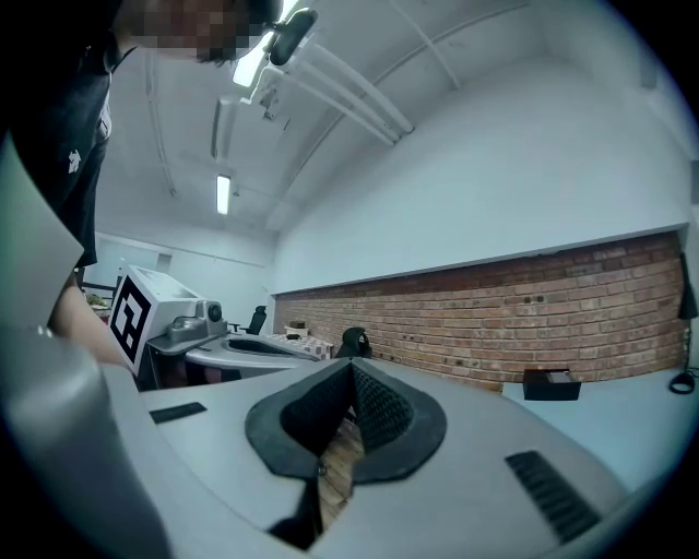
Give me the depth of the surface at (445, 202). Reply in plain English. The photo places the surface at (445, 202) at a depth of 3.1ft.
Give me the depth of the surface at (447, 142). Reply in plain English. The surface at (447, 142) appears at a camera distance of 3.0ft.
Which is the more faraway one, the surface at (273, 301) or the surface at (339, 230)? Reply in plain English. Between the surface at (273, 301) and the surface at (339, 230), the greater distance from the camera belongs to the surface at (273, 301).
